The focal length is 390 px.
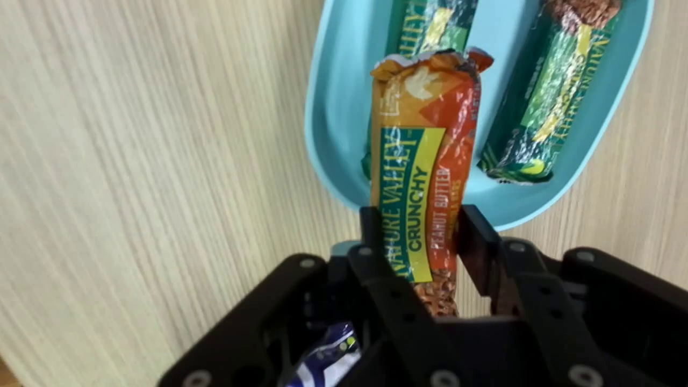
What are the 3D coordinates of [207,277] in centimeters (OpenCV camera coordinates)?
(-9.0, 5.6, 25.2)

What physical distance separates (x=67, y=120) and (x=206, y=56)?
0.077 meters

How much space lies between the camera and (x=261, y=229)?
24.7 centimetres

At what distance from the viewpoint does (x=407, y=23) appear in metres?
0.189

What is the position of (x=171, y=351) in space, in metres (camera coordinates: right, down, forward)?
(-0.120, 0.110, 0.267)

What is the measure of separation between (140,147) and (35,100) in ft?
0.163

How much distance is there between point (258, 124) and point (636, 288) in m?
0.184

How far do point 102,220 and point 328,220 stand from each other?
0.131 meters

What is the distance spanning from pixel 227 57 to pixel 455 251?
14.9cm

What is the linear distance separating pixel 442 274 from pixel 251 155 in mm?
128

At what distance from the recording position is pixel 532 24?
0.745 ft

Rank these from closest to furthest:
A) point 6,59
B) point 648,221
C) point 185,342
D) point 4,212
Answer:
point 6,59 → point 4,212 → point 185,342 → point 648,221

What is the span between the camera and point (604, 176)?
0.975 ft

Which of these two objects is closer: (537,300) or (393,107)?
(537,300)

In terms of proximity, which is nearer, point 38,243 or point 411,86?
point 411,86

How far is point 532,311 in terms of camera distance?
0.088 metres

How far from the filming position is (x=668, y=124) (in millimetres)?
292

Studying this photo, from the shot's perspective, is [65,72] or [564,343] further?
[65,72]

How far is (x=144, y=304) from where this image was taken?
249 millimetres

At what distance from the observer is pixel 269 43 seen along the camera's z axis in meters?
0.206

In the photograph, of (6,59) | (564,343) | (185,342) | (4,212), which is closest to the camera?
(564,343)

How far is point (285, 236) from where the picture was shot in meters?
0.254

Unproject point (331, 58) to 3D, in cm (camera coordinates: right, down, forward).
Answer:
(-0.9, -7.1, 21.4)
